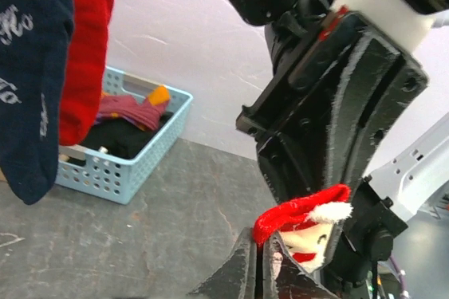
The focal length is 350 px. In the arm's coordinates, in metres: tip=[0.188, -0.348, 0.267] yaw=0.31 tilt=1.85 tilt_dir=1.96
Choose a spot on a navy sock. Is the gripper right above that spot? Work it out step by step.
Navy sock: at (24, 26)
Where the gripper would land: below the picture
Offset right in the picture ≈ -0.150 m
Offset up in the picture ≈ 0.104 m
Picture right, in the arm's axes = (cos(yaw), sin(yaw)) = (cos(0.31), sin(0.31)) = (0.952, 0.305)
Picture up, in the arm's axes = (-sin(yaw), cos(yaw)) = (-0.305, 0.952)
Move = offset right × picture right + offset up × picture up = -0.150 × (0.952, 0.305) + 0.104 × (-0.305, 0.952) = (-0.175, 0.053) m
New position = tip + move = (0.188, -0.348) + (-0.175, 0.053) = (0.013, -0.295) m
Length of the move = √((-0.175)² + 0.053²) = 0.183 m
Lined up (within 0.02 m)? 0.183 ≥ 0.02, so no
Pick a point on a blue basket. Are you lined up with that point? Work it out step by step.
Blue basket: at (111, 178)
Where the gripper would land: below the picture
Offset right in the picture ≈ -0.163 m
Offset up in the picture ≈ 0.293 m
Picture right, in the arm's axes = (cos(yaw), sin(yaw)) = (cos(0.31), sin(0.31)) = (0.952, 0.305)
Picture up, in the arm's axes = (-sin(yaw), cos(yaw)) = (-0.305, 0.952)
Move = offset right × picture right + offset up × picture up = -0.163 × (0.952, 0.305) + 0.293 × (-0.305, 0.952) = (-0.245, 0.229) m
New position = tip + move = (0.188, -0.348) + (-0.245, 0.229) = (-0.057, -0.119) m
Length of the move = √((-0.245)² + 0.229²) = 0.335 m
Lined up (within 0.02 m)? 0.335 ≥ 0.02, so no
